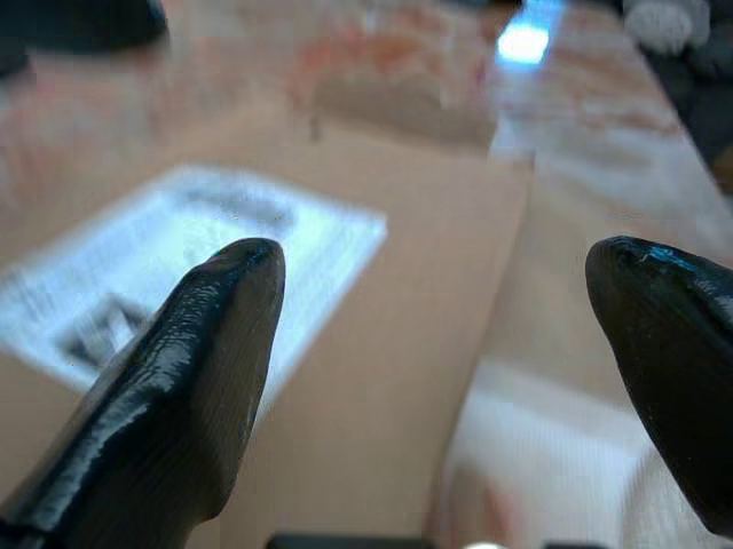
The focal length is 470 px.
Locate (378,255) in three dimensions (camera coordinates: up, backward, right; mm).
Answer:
(4, -176, 5)

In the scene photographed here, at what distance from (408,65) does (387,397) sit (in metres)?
0.303

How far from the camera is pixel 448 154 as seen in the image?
0.811 feet

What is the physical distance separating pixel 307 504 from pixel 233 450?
4.2 cm

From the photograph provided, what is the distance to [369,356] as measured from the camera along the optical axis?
139 mm

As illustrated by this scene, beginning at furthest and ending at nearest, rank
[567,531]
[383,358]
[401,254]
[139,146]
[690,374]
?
[139,146], [401,254], [383,358], [567,531], [690,374]

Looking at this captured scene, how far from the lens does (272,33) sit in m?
0.384

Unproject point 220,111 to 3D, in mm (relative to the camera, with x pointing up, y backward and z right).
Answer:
(87, -260, -81)

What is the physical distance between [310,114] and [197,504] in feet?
0.777

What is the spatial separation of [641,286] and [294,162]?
0.173 m

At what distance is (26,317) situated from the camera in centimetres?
13.6

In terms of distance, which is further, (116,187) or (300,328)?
(116,187)

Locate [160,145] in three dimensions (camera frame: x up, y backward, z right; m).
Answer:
(0.058, -0.224, -0.098)

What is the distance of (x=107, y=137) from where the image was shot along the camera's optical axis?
22.5cm

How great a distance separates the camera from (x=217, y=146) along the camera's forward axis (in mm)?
228

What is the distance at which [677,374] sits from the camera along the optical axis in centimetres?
7.2

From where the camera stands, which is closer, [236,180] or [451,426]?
[451,426]

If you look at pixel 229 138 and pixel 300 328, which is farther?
pixel 229 138

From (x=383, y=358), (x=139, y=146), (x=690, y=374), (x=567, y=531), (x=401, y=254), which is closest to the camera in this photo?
(x=690, y=374)

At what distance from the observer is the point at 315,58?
34.7 centimetres

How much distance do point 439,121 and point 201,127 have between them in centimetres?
13.6

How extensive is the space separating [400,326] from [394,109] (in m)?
0.179

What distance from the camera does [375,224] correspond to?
191 mm
